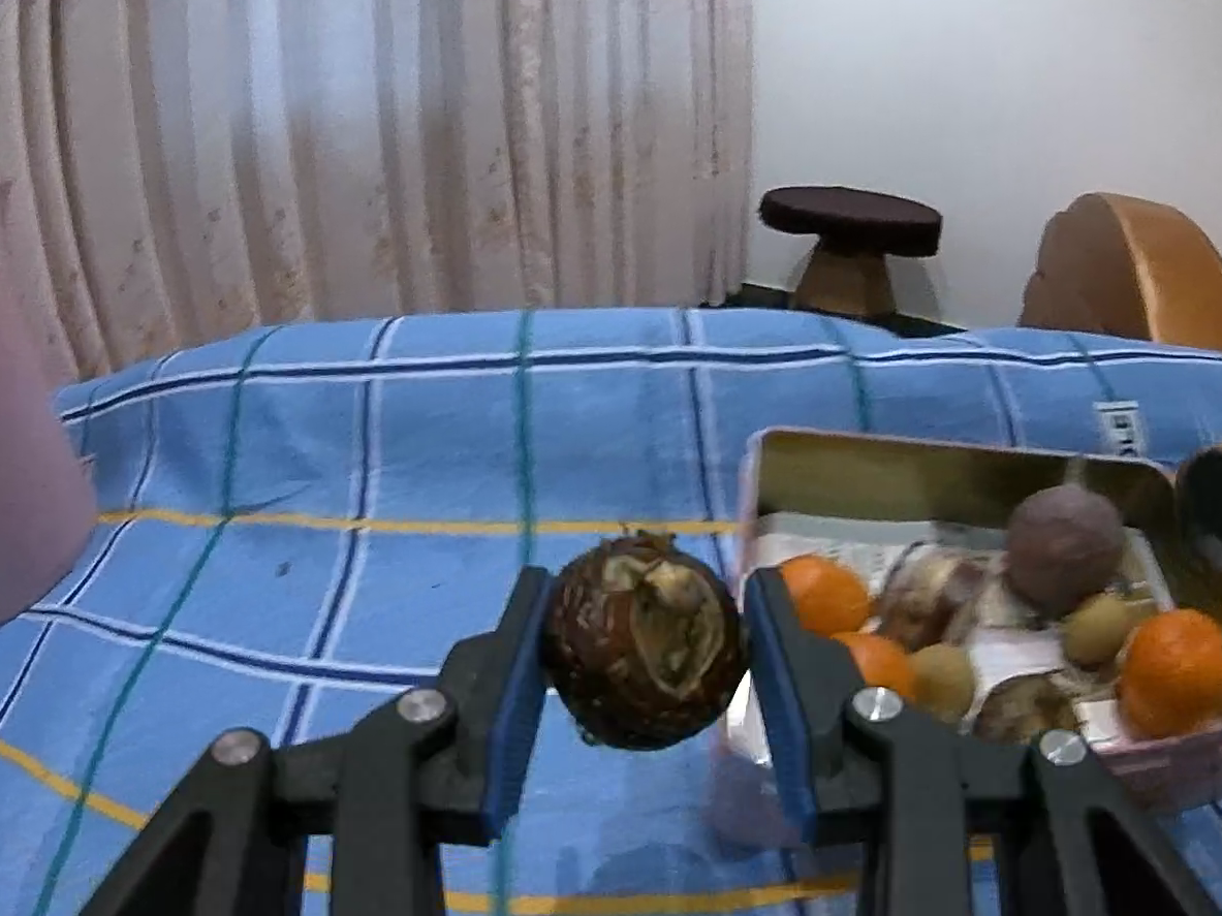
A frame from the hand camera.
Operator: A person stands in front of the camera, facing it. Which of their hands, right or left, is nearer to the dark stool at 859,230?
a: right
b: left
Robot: b
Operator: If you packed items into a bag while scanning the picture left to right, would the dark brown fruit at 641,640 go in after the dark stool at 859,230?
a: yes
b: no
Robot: b
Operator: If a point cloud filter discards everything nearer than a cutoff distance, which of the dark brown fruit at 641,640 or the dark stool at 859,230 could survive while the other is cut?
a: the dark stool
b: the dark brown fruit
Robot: a
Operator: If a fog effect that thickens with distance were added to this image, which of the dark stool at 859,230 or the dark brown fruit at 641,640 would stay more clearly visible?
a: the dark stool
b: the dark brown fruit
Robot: b
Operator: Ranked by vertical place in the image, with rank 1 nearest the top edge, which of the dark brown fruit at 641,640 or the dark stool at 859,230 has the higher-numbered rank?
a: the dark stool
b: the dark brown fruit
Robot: b
